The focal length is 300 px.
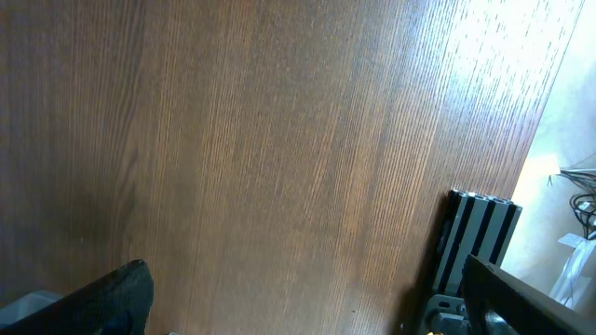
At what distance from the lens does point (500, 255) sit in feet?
0.98

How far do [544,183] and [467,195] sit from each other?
0.08 meters

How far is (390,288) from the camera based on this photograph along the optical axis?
13.09 inches

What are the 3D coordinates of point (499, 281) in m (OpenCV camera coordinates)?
(0.051, 0.029, 0.075)

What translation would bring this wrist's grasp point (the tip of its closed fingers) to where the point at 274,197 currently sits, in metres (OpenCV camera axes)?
(-0.022, -0.002, 0.220)

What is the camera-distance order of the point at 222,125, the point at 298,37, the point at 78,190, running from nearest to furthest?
the point at 298,37, the point at 222,125, the point at 78,190

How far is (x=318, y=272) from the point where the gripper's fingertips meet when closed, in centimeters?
25.2

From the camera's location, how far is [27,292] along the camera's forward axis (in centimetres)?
35.6

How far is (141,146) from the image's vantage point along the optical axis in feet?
1.01

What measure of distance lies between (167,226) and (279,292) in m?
0.14

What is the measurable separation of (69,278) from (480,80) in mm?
490

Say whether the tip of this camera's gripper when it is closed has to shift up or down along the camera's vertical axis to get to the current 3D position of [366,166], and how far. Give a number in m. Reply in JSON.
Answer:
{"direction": "up", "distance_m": 0.035}

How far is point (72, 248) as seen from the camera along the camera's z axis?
0.34m

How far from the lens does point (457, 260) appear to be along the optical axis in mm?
300

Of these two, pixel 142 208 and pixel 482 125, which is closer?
pixel 482 125

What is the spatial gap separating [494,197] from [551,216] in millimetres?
70

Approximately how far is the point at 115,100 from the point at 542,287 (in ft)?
1.59

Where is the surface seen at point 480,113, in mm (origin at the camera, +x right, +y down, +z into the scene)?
(177, -50, 286)

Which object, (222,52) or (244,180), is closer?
(222,52)

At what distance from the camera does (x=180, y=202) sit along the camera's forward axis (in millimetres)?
320

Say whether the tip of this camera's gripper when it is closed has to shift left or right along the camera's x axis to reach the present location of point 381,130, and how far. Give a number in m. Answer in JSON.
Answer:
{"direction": "right", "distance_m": 0.084}

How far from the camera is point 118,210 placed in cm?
32.6

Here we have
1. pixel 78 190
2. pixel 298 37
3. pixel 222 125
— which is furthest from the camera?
pixel 78 190

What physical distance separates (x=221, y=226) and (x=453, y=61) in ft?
0.92

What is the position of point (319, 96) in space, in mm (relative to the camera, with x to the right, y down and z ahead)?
(23, -67, 289)

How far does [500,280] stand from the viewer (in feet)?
0.25

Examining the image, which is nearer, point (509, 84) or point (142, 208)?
point (509, 84)
